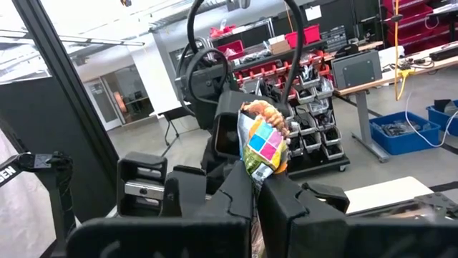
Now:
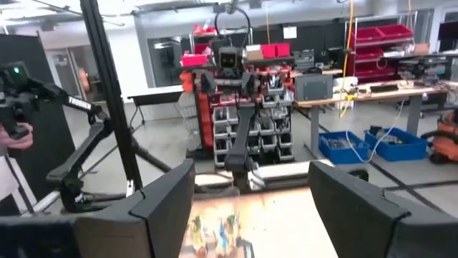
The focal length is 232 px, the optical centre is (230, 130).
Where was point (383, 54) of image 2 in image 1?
[433, 11]
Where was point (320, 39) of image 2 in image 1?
[350, 11]
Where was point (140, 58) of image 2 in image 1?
[164, 73]
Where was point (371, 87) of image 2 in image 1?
[431, 55]
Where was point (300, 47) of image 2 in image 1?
[327, 27]
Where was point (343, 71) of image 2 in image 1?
[383, 42]
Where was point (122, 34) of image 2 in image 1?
[145, 53]
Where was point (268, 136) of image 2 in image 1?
[309, 135]
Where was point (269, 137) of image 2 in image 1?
[311, 136]
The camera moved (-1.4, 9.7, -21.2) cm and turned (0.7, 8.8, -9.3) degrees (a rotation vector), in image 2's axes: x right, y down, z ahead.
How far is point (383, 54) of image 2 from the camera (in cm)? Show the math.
In image 1: (433, 11)
Lens distortion: small
With the camera's turn undone = (433, 11) rotated by (-0.7, -8.8, 9.3) degrees = (390, 55)
Disparity in x = 390 - 383 = 7 px, too small to triangulate
Depth ≈ 424.2 cm
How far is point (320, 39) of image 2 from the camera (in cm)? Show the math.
In image 1: (350, 11)
Lens distortion: small
With the camera's turn undone = (350, 11) rotated by (-0.7, -8.8, 9.3) degrees = (323, 39)
Disparity in x = 323 - 320 = 3 px, too small to triangulate
Depth ≈ 442.5 cm
